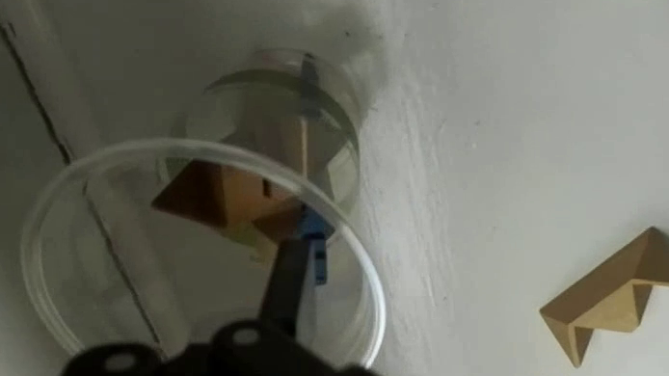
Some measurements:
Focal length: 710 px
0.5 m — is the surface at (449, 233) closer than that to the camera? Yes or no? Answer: Yes.
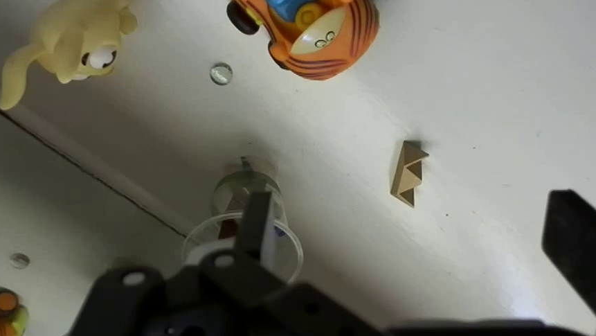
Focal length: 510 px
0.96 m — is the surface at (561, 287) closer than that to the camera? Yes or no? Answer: Yes.
